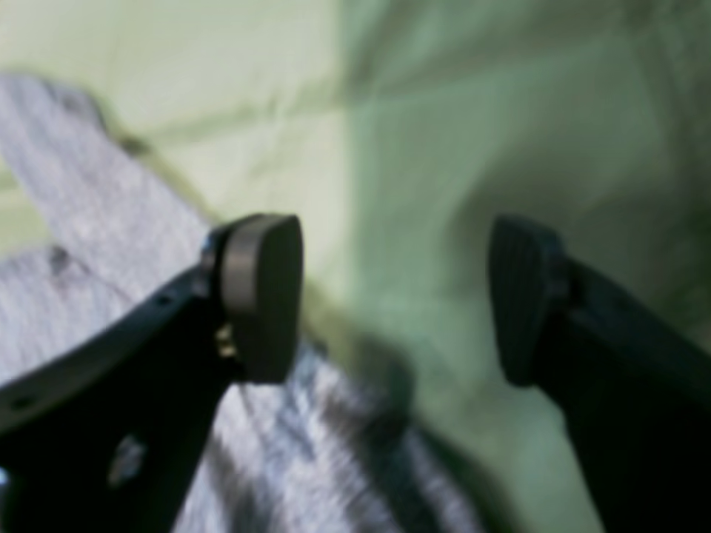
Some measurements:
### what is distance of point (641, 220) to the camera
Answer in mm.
144 millimeters

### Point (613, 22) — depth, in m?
0.163 meters

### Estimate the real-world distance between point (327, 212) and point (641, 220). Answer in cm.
13.2 centimeters

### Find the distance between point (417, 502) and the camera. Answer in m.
0.148 meters

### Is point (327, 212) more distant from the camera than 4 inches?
yes

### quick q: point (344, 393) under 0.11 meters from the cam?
no

